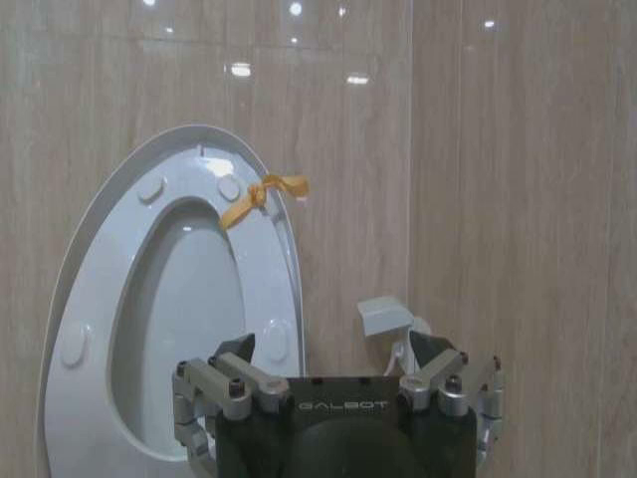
| the surface at <287, 154> depth estimate | 826 millimetres |
| the surface at <409, 72> depth estimate | 841 millimetres |
| the surface at <558, 120> depth estimate | 368 millimetres |
| the surface at <603, 128> depth estimate | 314 millimetres |
| the surface at <253, 312> depth estimate | 486 millimetres |
| the surface at <134, 47> depth estimate | 769 millimetres |
| camera range to the surface at <321, 155> | 834 millimetres |
